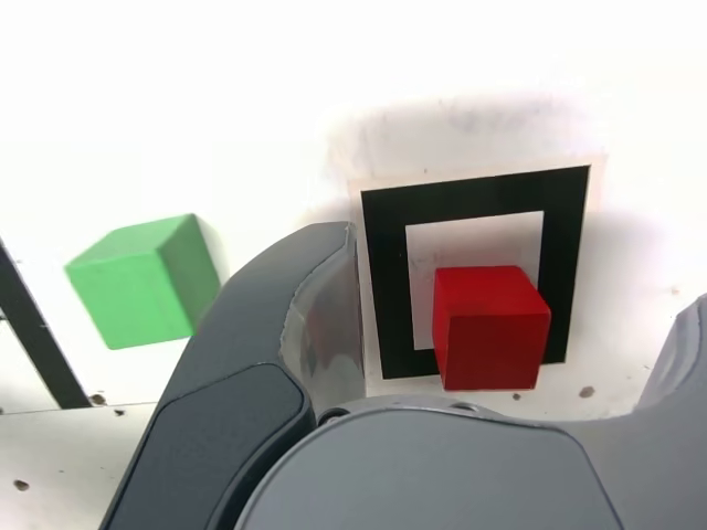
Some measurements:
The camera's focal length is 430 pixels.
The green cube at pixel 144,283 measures 0.054 meters across.
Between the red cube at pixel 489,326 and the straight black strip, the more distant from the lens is the straight black strip.
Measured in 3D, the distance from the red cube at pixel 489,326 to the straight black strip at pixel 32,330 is 0.228 meters.
